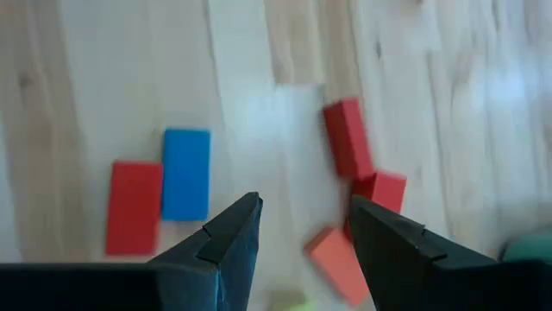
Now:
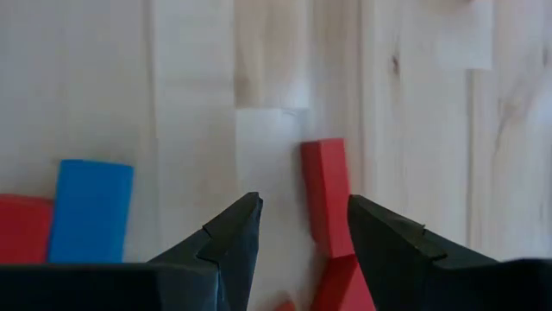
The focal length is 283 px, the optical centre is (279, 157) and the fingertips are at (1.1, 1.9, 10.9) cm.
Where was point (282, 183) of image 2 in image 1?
[311, 137]
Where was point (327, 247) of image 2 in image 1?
[353, 173]
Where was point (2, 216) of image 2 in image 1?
[130, 174]
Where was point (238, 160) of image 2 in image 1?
[280, 122]
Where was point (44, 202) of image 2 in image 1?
[156, 165]
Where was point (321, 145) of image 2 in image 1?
[343, 102]
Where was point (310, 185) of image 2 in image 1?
[333, 135]
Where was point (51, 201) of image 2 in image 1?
[160, 164]
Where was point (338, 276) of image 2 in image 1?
[363, 191]
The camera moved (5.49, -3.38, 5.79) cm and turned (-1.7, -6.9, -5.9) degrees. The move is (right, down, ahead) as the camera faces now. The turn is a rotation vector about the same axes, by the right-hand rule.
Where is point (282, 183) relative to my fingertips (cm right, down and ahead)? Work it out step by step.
Match in image 1: (311, 137)
Lens distortion: small
With the camera's turn undone = (311, 137) rotated by (1.7, 6.9, 5.9) degrees = (349, 133)
Disparity in x = 349 - 282 = 67 px
Pixels from centre = 349 - 279 = 70 px
Depth = (focal length * move right - pixels from centre * move ahead) / disparity = (283 * 5.49 - 70 * 5.79) / 67 = (1553.67 - 405.3) / 67 = 1148.37 / 67 = 17.1 cm
Right of the camera = (x - centre x) * depth / focal length = (282 - 279) * 17.1 / 283 = 0.2 cm
Down from the camera = (y - centre y) * depth / focal length = (183 - 157) * 17.1 / 283 = 1.6 cm
Offset = (right, down, depth) - fingertips = (0.2, 1.6, 17.1) - (1.1, 1.9, 10.9) = (-0.9, -0.3, 6.2) cm
Would closing now pinch that exact spot? no
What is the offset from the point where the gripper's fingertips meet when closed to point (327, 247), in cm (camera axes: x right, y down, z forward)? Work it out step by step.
Match in image 1: (353, 173)
Lens distortion: small
With the camera's turn undone = (353, 173) rotated by (1.7, 6.9, 5.9) degrees = (389, 175)
Disparity in y = 175 - 247 = -72 px
Pixels from centre = 175 - 157 = 18 px
Depth = (focal length * move down - pixels from centre * move ahead) / disparity = (283 * (-3.38) - 18 * 5.79) / (-72) = (-956.54 - 104.22) / (-72) = -1060.76 / (-72) = 14.7 cm
Right of the camera = (x - centre x) * depth / focal length = (327 - 279) * 14.7 / 283 = 2.5 cm
Down from the camera = (y - centre y) * depth / focal length = (247 - 157) * 14.7 / 283 = 4.7 cm
Offset = (right, down, depth) - fingertips = (2.5, 4.7, 14.7) - (1.1, 1.9, 10.9) = (1.4, 2.8, 3.8) cm
Would closing now pinch that exact spot? no
